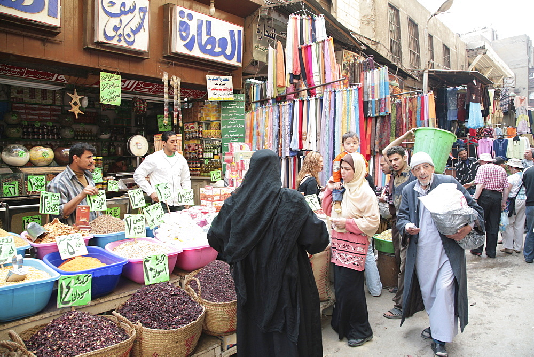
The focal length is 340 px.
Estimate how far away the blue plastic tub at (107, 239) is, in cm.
295.9
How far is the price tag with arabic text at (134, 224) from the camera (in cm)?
271.7
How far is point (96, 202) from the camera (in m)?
3.230
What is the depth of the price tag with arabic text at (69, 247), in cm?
247.5
